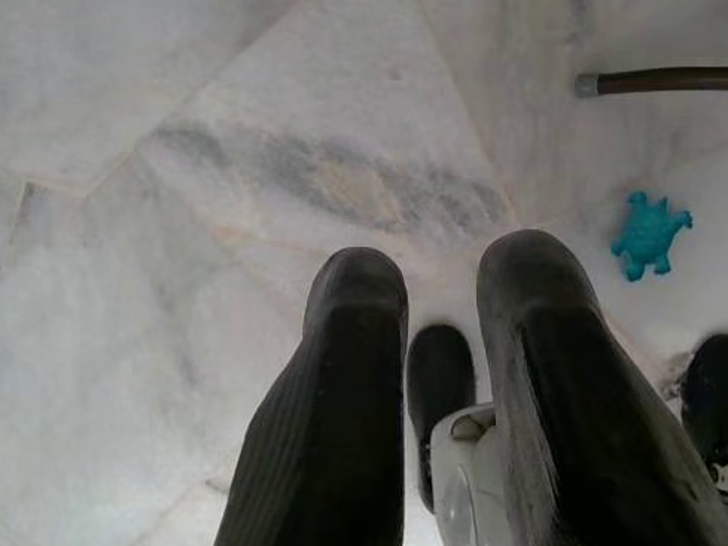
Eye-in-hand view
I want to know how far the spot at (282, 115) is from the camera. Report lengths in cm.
66.4 cm
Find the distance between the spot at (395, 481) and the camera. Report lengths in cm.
8.0 cm
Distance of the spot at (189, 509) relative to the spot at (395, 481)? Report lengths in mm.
670 mm
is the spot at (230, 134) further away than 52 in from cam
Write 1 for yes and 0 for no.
0
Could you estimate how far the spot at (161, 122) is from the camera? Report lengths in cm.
67.5 cm
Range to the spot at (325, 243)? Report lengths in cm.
66.2 cm
